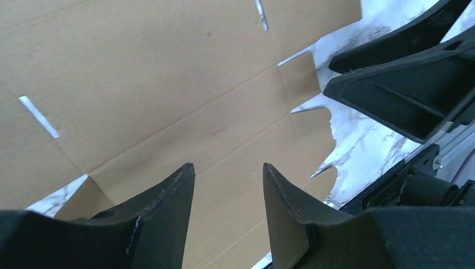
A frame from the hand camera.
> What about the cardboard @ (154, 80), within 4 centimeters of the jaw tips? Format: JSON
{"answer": false}
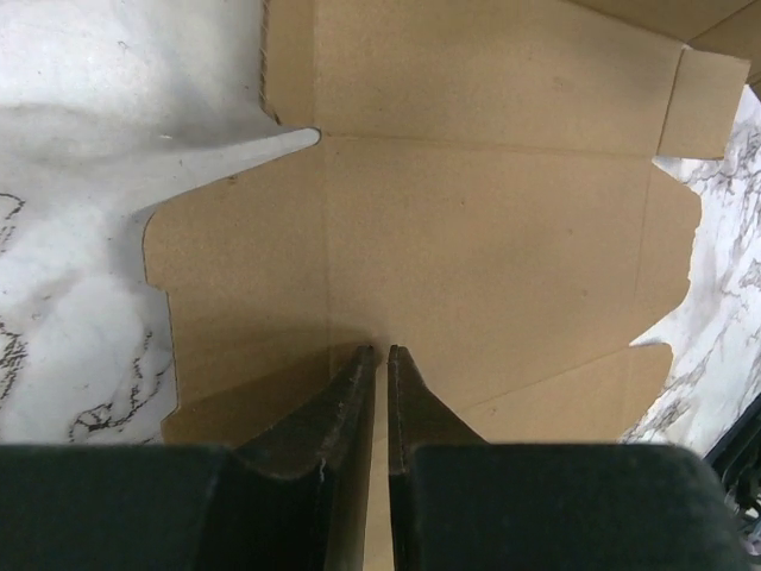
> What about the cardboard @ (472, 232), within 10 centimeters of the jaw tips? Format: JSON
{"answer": true}
